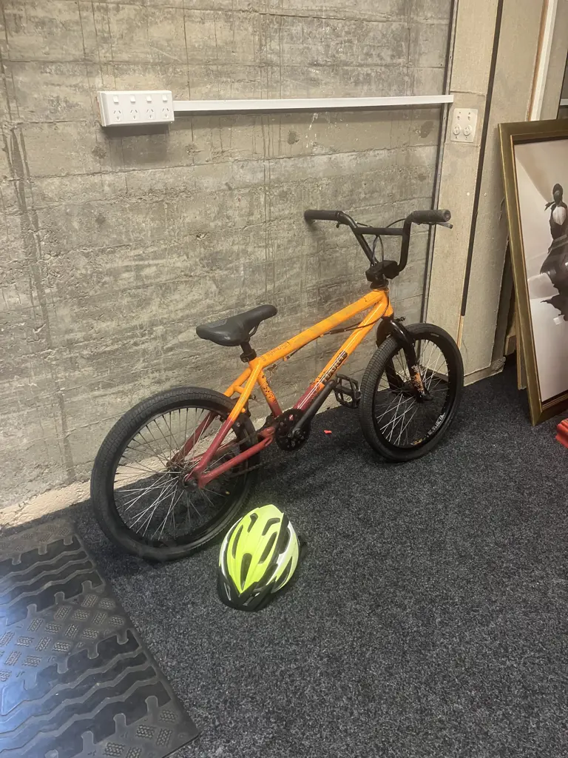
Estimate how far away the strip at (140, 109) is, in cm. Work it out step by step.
Edges: (99, 109), (173, 106)
True size ≈ 20.5 cm
Size in pixels = √((173 − 99)² + (109 − 106)²) = 74 px
Focal length ≈ 610 px
Distance from the camera = focal length × true size ÷ size in pixels = 610 × 20.5 ÷ 74 = 169.0 cm
